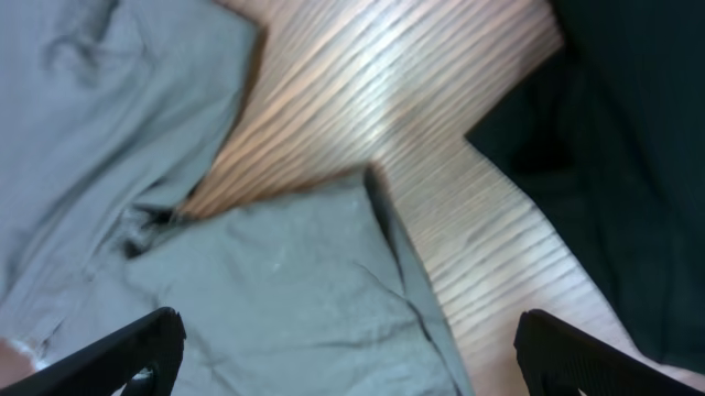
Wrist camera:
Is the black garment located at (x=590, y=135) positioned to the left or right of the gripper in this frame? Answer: right
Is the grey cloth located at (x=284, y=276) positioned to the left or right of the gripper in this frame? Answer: left
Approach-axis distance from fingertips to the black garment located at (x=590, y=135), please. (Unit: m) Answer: 0.113
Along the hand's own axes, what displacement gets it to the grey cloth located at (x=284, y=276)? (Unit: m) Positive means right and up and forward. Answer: -0.056, -0.118, 0.178
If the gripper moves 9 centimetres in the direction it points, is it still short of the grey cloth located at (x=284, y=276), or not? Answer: Yes.
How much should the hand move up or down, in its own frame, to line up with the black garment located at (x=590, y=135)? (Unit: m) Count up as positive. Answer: 0.023
